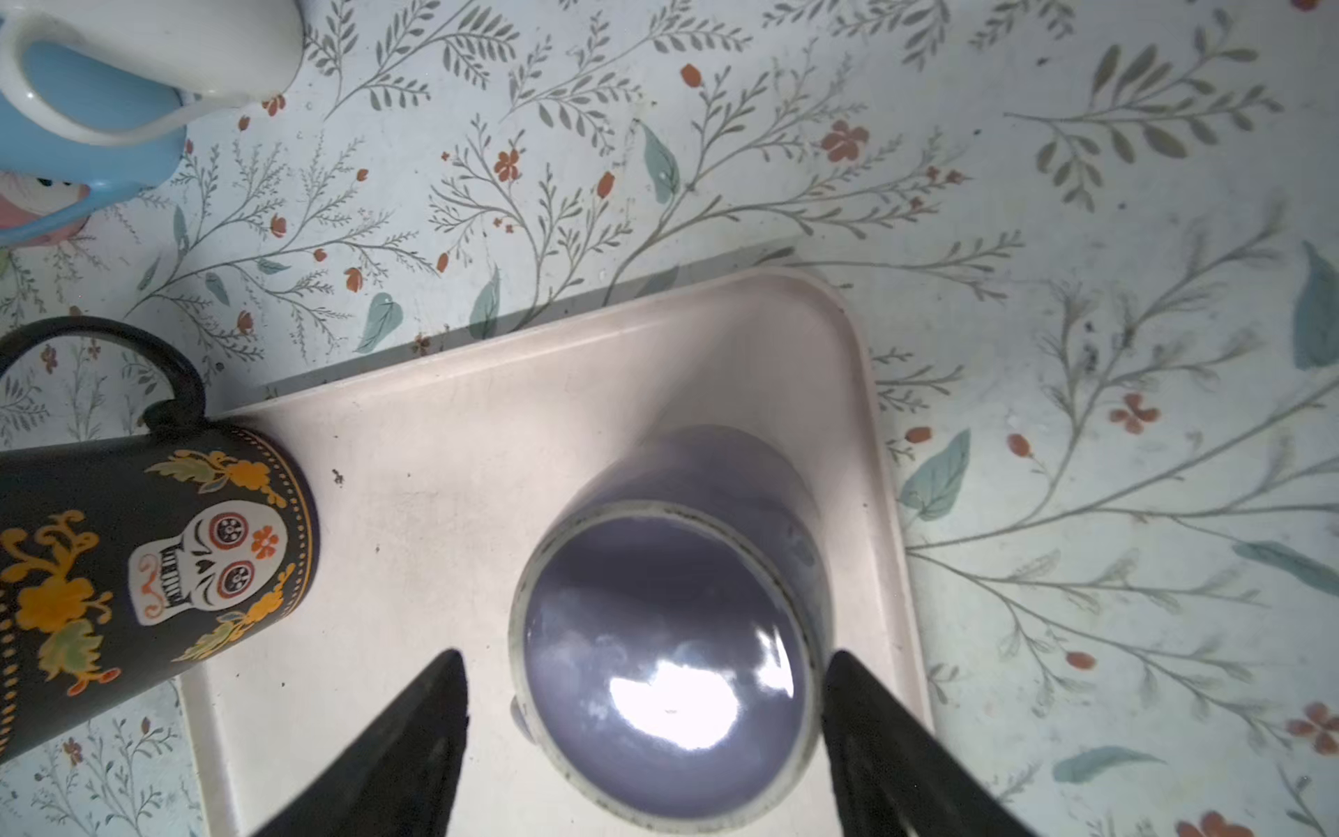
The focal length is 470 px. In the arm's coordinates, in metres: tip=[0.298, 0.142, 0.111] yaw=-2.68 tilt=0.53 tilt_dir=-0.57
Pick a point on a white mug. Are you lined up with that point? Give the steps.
White mug: pixel (220, 50)
Where the gripper would land: (649, 656)
Offset right in the image ≈ -0.207 m
Offset up in the image ≈ 0.192 m
Image right, in the arm's axes = (cos(yaw), sin(yaw)) = (cos(-2.68), sin(-2.68)) = (-0.895, -0.445)
Image up, in the arm's axes = (-sin(yaw), cos(yaw)) = (0.445, -0.895)
Move = offset right × image right + offset up × image up = -0.207 × (-0.895, -0.445) + 0.192 × (0.445, -0.895) = (0.271, -0.080) m
New position = tip + move = (0.298, 0.142) + (0.271, -0.080) = (0.569, 0.062) m
Distance to move = √(0.271² + (-0.080)²) = 0.283 m
Lined up (within 0.02 m)? 0.283 ≥ 0.02, so no
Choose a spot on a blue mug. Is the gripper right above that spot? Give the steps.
Blue mug: pixel (104, 97)
Where the gripper would land: (649, 656)
Offset right in the image ≈ -0.283 m
Offset up in the image ≈ 0.185 m
Image right, in the arm's axes = (cos(yaw), sin(yaw)) = (cos(-2.68), sin(-2.68)) = (-0.895, -0.445)
Image up, in the arm's axes = (-sin(yaw), cos(yaw)) = (0.445, -0.895)
Move = offset right × image right + offset up × image up = -0.283 × (-0.895, -0.445) + 0.185 × (0.445, -0.895) = (0.336, -0.040) m
New position = tip + move = (0.298, 0.142) + (0.336, -0.040) = (0.634, 0.102) m
Distance to move = √(0.336² + (-0.040)²) = 0.338 m
Lined up (within 0.02 m)? 0.338 ≥ 0.02, so no
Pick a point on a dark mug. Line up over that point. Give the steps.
Dark mug: pixel (160, 530)
Where the gripper would land: (649, 656)
Offset right in the image ≈ -0.207 m
Offset up in the image ≈ 0.002 m
Image right, in the arm's axes = (cos(yaw), sin(yaw)) = (cos(-2.68), sin(-2.68)) = (-0.895, -0.445)
Image up, in the arm's axes = (-sin(yaw), cos(yaw)) = (0.445, -0.895)
Move = offset right × image right + offset up × image up = -0.207 × (-0.895, -0.445) + 0.002 × (0.445, -0.895) = (0.186, 0.090) m
New position = tip + move = (0.298, 0.142) + (0.186, 0.090) = (0.484, 0.232) m
Distance to move = √(0.186² + 0.090²) = 0.207 m
Already lined up (within 0.02 m)? 0.207 ≥ 0.02, so no
